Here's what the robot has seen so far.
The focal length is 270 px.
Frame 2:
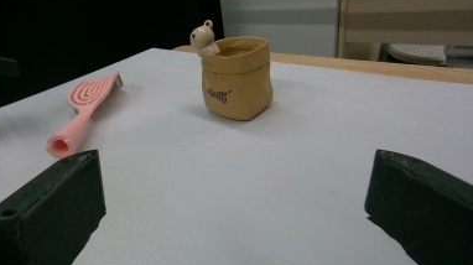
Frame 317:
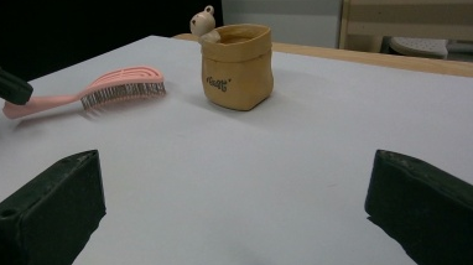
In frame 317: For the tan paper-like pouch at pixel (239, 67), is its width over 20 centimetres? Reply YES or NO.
NO.
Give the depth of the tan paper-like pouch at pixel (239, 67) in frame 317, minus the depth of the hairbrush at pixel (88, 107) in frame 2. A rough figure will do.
-10 centimetres.
